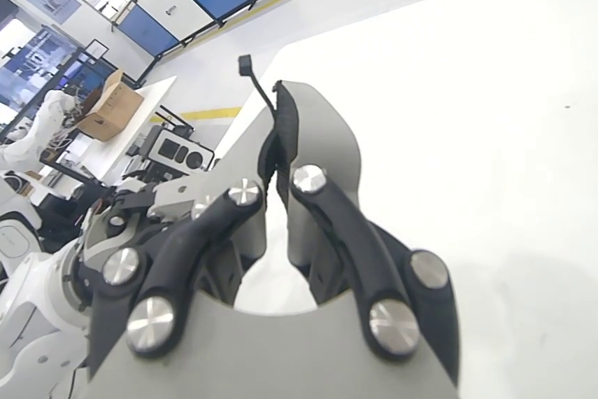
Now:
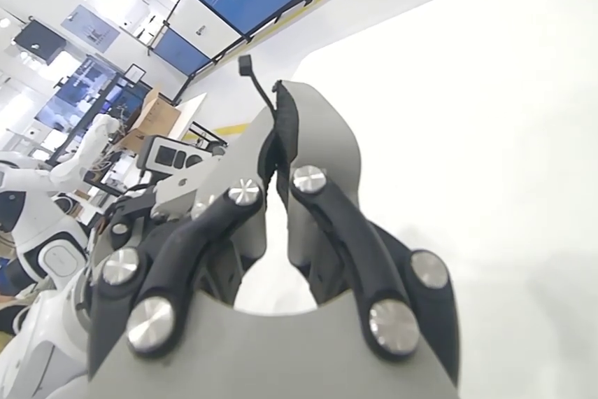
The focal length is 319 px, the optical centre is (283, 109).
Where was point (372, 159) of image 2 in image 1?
hidden
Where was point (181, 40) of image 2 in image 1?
[149, 19]
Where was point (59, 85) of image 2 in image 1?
[8, 56]
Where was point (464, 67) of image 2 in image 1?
[434, 72]
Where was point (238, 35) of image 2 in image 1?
[210, 19]
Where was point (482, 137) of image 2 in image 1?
[447, 135]
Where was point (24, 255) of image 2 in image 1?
out of view
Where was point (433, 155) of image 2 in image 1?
[403, 149]
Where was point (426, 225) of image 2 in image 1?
[395, 209]
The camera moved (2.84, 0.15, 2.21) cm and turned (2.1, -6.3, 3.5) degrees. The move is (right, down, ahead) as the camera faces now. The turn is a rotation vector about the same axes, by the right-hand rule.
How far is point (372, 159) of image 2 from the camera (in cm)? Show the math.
In image 1: hidden, so can't triangulate
Estimated depth: about 38.9 cm
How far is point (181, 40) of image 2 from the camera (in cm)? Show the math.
In image 1: (149, 19)
Lens distortion: small
Corrected for the turn = (149, 19) rotated by (-2.1, 6.3, -3.5) degrees = (185, 42)
Disparity in x = 185 - 181 = 4 px, too small to triangulate
Estimated depth: about 487.3 cm
